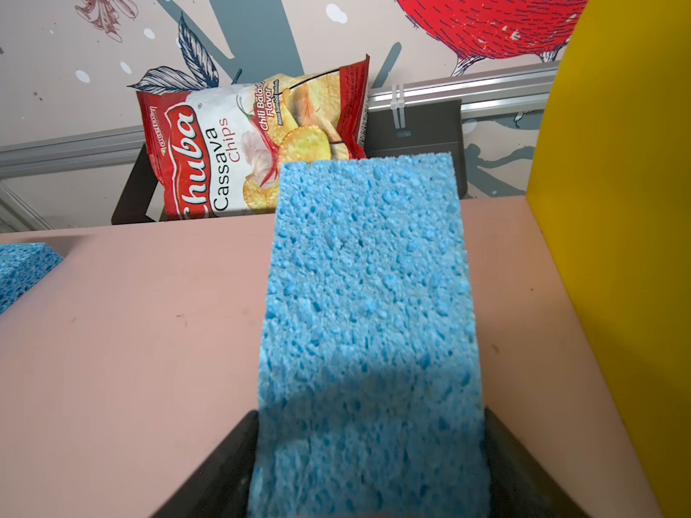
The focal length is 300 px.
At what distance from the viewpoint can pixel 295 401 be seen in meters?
0.09

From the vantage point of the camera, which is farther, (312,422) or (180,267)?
(180,267)

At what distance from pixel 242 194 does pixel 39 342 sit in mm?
191

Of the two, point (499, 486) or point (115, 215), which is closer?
point (499, 486)

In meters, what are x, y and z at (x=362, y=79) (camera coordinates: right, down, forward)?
(0.017, -0.166, 0.287)

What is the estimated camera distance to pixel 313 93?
0.915ft

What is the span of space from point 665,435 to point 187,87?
52.0 centimetres

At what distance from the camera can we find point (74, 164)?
46.5cm

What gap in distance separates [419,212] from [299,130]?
0.727ft

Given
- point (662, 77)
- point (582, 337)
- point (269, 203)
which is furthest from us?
point (269, 203)

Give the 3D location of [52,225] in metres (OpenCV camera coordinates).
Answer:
(-0.579, -0.064, 0.640)

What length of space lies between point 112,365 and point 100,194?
1.753 feet

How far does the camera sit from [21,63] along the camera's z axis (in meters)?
0.43

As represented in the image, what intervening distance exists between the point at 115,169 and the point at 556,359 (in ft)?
2.13

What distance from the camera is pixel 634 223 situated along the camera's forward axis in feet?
0.28

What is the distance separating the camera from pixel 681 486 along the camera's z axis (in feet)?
0.24

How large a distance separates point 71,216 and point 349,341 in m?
0.74

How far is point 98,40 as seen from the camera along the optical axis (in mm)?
394

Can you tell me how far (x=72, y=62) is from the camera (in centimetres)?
41.7

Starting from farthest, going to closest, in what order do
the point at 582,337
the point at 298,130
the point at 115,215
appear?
the point at 115,215 > the point at 298,130 > the point at 582,337

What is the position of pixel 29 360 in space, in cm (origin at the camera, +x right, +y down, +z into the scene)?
(-17.5, 5.3, 18.2)

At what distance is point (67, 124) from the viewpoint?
0.48m

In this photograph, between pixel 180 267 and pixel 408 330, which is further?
pixel 180 267
